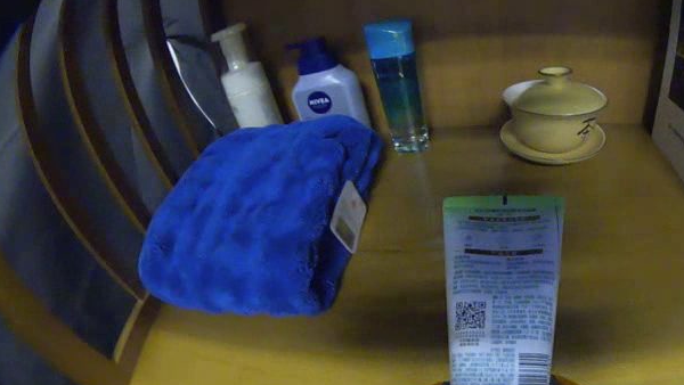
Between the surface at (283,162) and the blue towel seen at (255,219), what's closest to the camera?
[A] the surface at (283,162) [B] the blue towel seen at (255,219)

B

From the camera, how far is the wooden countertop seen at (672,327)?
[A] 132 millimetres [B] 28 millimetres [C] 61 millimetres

A

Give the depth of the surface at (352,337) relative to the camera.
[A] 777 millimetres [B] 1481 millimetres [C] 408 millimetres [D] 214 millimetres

D

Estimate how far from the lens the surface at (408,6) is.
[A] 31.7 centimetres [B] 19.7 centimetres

A

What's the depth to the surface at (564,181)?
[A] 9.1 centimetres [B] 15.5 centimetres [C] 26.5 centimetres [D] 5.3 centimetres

C

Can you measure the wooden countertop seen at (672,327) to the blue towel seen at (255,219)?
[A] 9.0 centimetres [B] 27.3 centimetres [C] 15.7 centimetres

B

